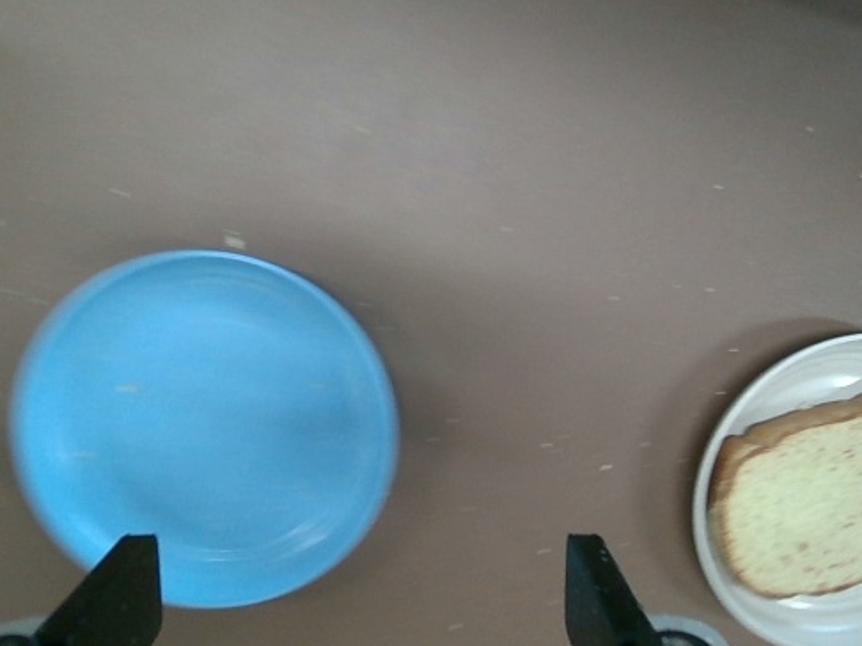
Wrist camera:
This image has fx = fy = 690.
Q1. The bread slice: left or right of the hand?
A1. right

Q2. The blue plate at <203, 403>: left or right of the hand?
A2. left

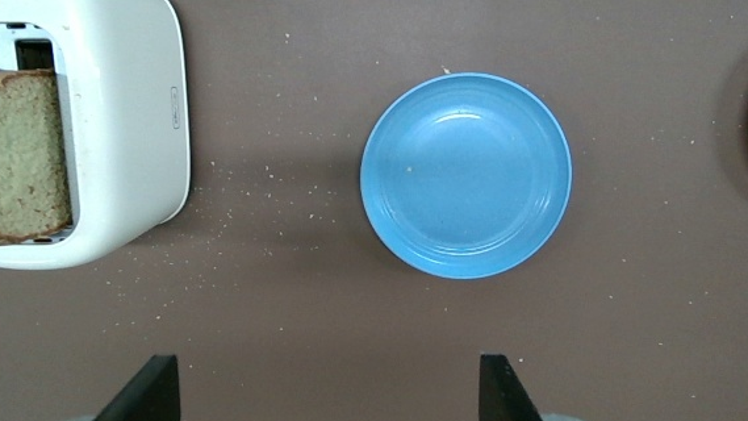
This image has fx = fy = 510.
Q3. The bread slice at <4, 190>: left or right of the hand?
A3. left

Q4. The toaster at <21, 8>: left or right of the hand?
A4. left

